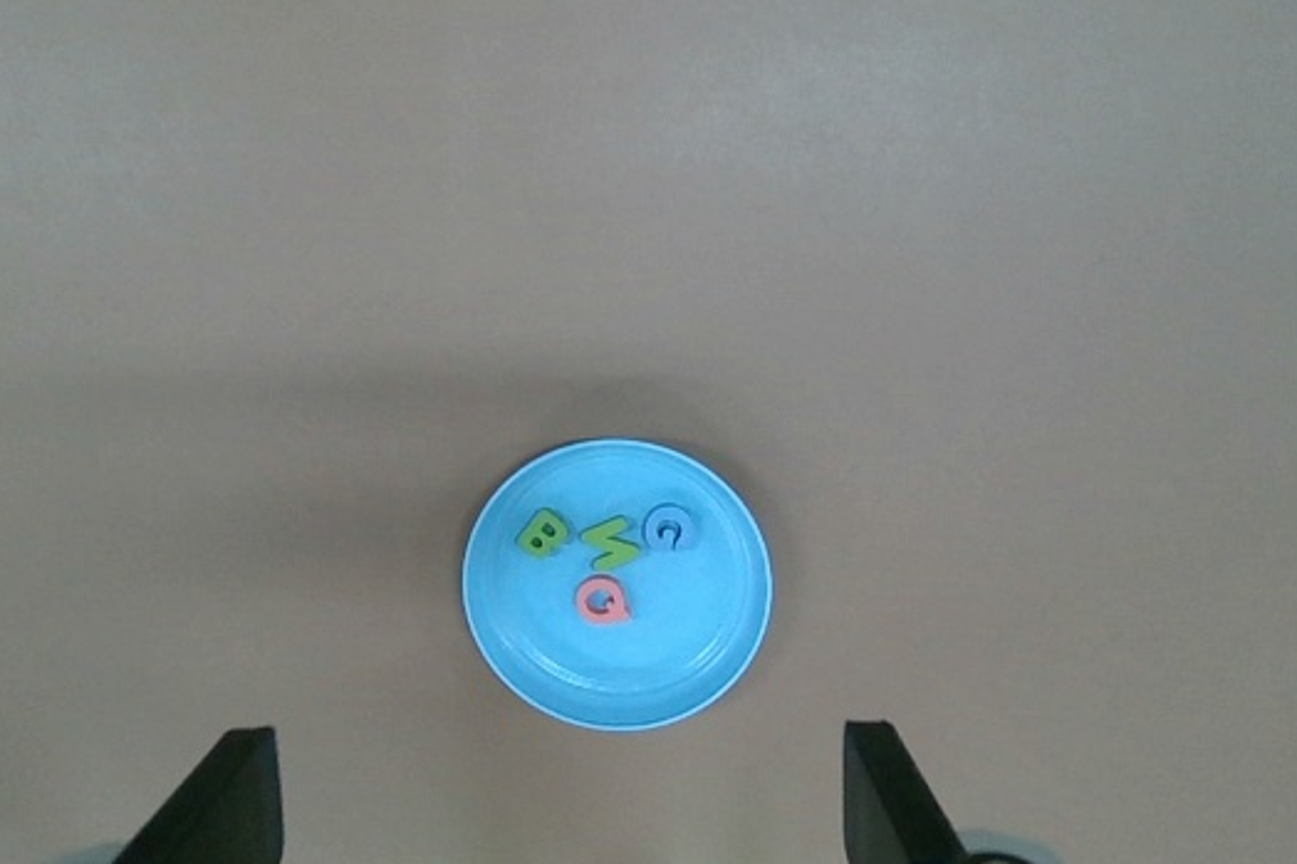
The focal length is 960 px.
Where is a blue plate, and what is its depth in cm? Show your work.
Position in the image: (615, 560)
Endpoints: (464, 584), (771, 584)
Span in pixels = 771 − 464 = 307 px
Real span ≈ 19.7 cm
Depth = focal length × real span ÷ span in pixels = 960 × 19.7 ÷ 307 = 61.6 cm
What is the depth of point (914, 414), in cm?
60.7
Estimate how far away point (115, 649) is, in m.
0.663
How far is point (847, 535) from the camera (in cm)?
62.3
